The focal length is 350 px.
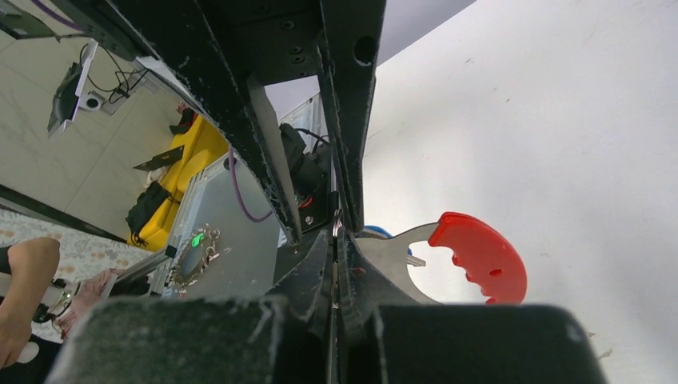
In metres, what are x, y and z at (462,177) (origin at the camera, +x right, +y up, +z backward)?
(0.159, 0.023, -0.444)

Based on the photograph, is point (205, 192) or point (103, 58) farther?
point (205, 192)

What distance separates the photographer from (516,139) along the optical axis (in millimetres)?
423

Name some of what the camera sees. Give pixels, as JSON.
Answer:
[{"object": "keyring", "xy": [197, 240]}]

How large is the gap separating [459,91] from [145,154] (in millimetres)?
3092

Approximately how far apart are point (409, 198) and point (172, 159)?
2.84 m

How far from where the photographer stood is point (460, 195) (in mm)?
431

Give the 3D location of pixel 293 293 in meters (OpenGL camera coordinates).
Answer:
(-0.010, -0.023, -0.079)

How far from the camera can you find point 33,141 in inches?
91.15

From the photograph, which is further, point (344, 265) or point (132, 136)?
point (132, 136)

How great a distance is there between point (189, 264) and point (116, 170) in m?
2.45

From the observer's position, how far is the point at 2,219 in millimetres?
2062

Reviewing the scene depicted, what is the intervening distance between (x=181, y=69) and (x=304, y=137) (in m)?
0.68

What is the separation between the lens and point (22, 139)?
226.6cm

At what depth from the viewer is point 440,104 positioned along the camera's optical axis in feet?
1.79

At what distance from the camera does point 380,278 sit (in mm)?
91

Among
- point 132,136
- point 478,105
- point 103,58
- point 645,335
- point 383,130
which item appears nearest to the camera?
point 645,335

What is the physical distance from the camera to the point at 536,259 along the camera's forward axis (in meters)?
0.34
